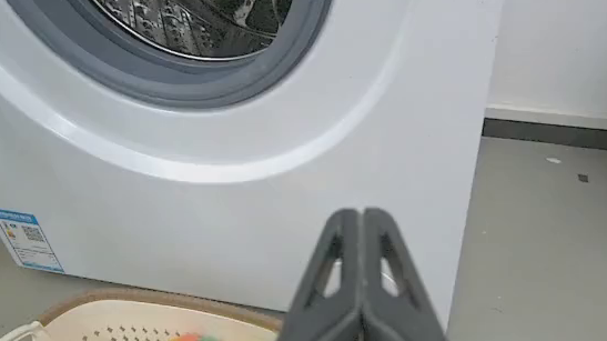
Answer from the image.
The depth of the spot at pixel 244,138 is 57.0 cm.
The depth of the spot at pixel 24,80 is 60.9 cm.
The depth of the spot at pixel 550,24 is 89.1 cm.
The depth of the spot at pixel 40,293 is 81.1 cm.
The depth of the spot at pixel 299,226 is 60.1 cm.
